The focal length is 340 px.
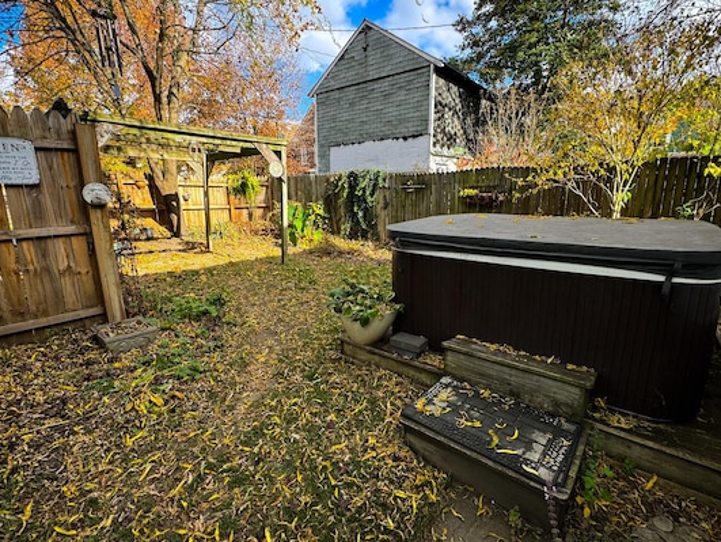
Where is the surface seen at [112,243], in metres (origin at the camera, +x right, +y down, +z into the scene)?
(-2.38, -0.27, 3.35)

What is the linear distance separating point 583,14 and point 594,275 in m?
14.7

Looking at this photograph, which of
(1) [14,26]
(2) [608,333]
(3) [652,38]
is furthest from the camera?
(1) [14,26]

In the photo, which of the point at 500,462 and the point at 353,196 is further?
the point at 353,196

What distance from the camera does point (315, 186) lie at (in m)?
9.87

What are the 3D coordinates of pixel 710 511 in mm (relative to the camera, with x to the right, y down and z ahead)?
(1673, 1143, 1624)

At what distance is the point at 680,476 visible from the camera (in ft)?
5.57

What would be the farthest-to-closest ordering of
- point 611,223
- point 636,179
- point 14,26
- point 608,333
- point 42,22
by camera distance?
point 42,22 > point 14,26 > point 636,179 > point 611,223 > point 608,333

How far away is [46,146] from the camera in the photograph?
2.96m

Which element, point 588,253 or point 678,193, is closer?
point 588,253

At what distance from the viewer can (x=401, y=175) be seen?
8177mm

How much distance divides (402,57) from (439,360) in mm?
11336

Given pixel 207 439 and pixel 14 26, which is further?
pixel 14 26

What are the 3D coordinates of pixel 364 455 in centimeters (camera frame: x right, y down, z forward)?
(3, 110, 208)

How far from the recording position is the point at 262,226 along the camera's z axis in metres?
10.7

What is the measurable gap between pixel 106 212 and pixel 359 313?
8.42ft

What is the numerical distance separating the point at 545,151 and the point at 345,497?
694cm

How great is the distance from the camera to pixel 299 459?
81.2 inches

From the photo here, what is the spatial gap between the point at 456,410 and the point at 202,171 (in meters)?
7.68

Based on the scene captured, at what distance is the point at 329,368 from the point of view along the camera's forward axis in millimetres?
3036

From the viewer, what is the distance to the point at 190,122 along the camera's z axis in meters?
12.9

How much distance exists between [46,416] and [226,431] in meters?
1.19

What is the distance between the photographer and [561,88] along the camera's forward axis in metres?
5.71
